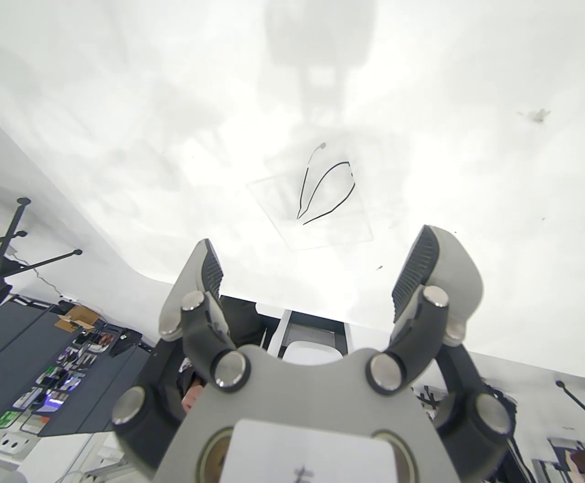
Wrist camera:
Operator: From this vantage point, how far off is the surface at column 469, row 370? Answer in cm.
Robot: I'd say 6.9 cm.
Operator: Depth of the surface at column 523, row 401 minus depth of the surface at column 226, row 20? Answer in cm.
Robot: It's 231.1 cm farther away.
Operator: Find the depth of the surface at column 321, row 392. Answer in cm.
Robot: Around 5.4 cm.
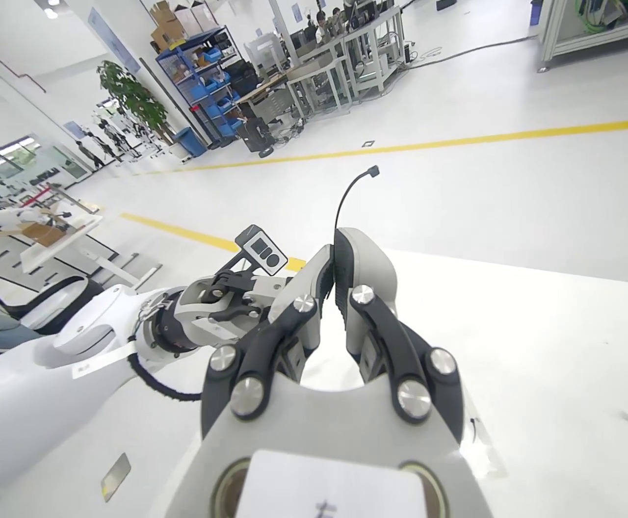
Operator: From this vantage point, how far off is the surface at column 294, row 95? Answer in cm.
Robot: I'd say 362.3 cm.
Operator: Depth of the surface at column 327, row 114 minus depth of the surface at column 521, row 84? Answer in cm.
Robot: It's 156.2 cm farther away.
Operator: Find the depth of the surface at column 231, row 247. Answer in cm.
Robot: Around 202.7 cm.
